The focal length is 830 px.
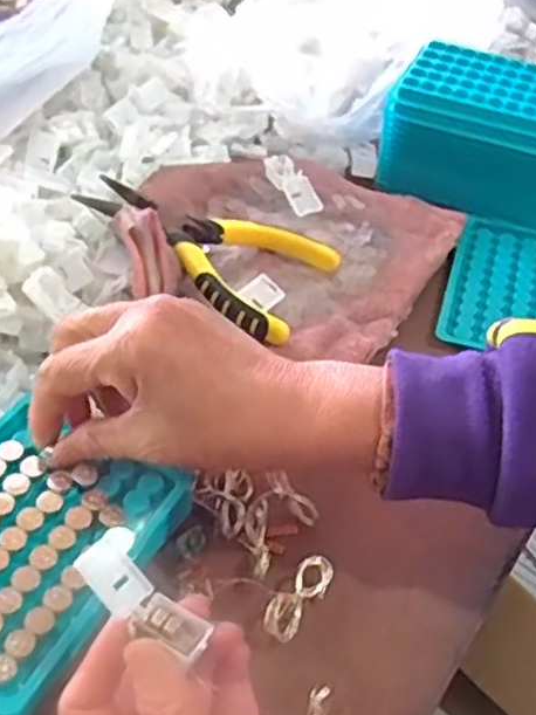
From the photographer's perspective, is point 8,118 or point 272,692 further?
point 8,118

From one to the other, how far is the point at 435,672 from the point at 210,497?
13.5 cm

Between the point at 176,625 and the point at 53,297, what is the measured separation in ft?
0.728

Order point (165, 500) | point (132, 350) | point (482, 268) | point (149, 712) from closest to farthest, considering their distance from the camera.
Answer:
1. point (149, 712)
2. point (132, 350)
3. point (165, 500)
4. point (482, 268)

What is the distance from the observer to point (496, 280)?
1.794 feet

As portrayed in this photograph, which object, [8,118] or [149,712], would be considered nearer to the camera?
[149,712]

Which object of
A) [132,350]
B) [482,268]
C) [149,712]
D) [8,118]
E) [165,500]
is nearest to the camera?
[149,712]

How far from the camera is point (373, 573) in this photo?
38.8cm

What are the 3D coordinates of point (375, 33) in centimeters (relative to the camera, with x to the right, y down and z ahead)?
(8.7, -25.8, 69.8)

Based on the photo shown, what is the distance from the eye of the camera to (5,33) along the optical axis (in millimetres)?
378

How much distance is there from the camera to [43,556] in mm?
346

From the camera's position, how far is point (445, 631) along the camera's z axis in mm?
368

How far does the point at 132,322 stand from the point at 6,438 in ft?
0.299

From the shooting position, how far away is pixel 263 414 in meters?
0.340

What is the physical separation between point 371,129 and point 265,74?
88mm

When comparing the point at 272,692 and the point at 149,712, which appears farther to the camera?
the point at 272,692

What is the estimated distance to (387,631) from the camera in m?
0.366

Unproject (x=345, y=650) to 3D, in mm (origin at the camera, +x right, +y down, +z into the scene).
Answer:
(35, 131, 358)

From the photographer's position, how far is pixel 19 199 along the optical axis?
1.604 ft

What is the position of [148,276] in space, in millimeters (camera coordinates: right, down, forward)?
(-62, -41, 440)

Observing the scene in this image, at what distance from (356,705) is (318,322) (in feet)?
0.755

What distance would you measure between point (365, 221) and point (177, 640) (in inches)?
14.06

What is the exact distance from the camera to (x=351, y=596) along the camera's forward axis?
37.8 centimetres
